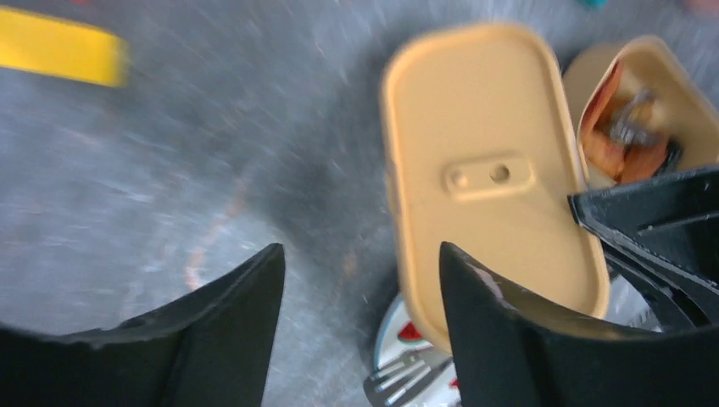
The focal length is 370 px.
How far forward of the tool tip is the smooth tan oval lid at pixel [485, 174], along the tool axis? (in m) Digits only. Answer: 0.052
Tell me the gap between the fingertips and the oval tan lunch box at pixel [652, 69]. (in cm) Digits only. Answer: 30.3
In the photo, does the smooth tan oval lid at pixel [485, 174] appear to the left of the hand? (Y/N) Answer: N
